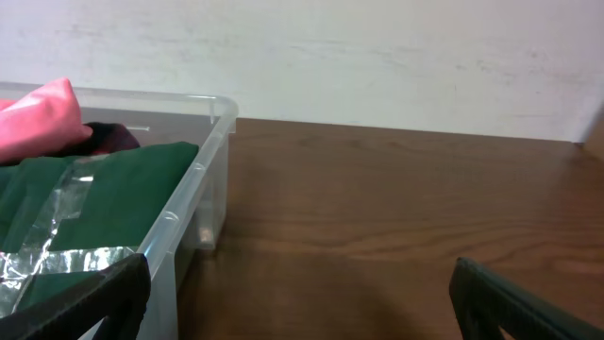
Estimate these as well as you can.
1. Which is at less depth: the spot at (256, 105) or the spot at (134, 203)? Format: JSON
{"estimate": "spot at (134, 203)"}
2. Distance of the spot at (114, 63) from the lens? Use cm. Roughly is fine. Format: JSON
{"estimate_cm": 55}
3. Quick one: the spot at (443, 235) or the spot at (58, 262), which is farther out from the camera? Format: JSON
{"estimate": "spot at (443, 235)"}
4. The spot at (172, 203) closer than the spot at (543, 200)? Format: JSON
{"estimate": true}
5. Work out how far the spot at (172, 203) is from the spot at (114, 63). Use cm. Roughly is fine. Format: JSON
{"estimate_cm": 50}
